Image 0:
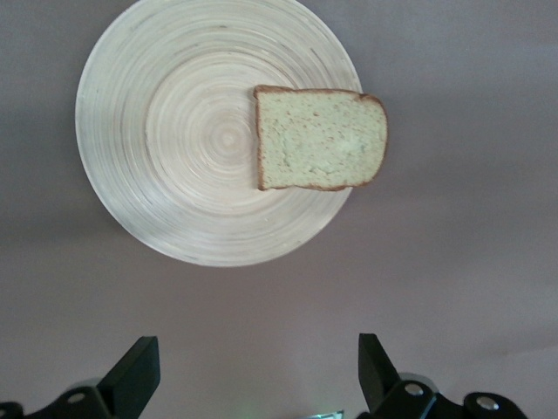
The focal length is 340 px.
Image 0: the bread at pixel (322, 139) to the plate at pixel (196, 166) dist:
14.8 centimeters
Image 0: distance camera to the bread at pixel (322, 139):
37.1 centimeters
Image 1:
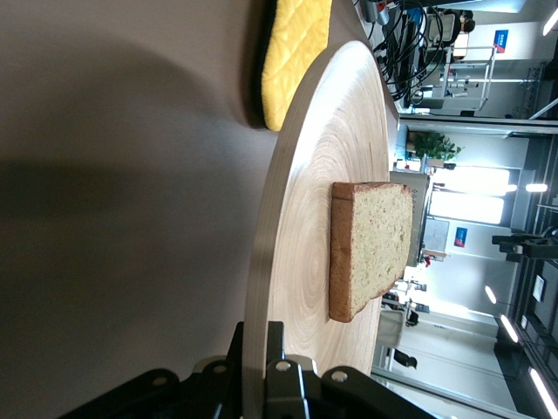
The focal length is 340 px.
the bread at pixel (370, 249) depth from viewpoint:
26.7 centimeters
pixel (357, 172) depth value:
28.8 centimeters
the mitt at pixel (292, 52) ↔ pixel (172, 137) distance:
18.0 centimeters
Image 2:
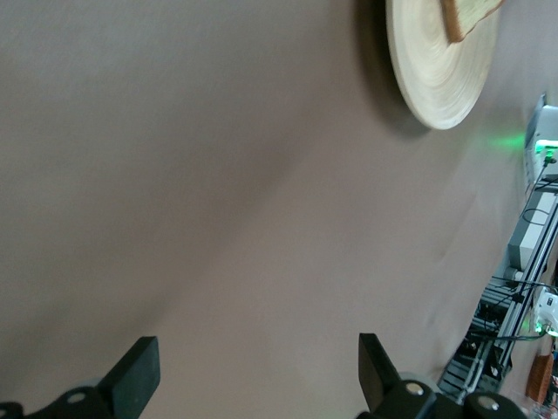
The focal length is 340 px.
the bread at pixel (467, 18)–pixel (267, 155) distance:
39.1 centimeters
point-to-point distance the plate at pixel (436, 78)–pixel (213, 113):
36.5 centimeters
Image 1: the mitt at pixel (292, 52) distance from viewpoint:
36.1 centimeters
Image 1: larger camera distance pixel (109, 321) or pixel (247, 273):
pixel (247, 273)
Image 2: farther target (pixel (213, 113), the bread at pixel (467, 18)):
the bread at pixel (467, 18)
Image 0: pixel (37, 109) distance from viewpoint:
34.5 centimeters
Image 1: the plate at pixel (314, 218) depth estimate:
22.9 centimeters
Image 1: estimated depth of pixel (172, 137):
25.9 centimeters
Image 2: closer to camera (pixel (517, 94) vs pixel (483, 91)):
pixel (483, 91)
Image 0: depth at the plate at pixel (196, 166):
39.4 centimeters
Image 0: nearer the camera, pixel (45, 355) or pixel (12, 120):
pixel (12, 120)
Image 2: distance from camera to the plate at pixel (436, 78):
48.5 centimeters
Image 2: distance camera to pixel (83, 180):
22.2 centimeters
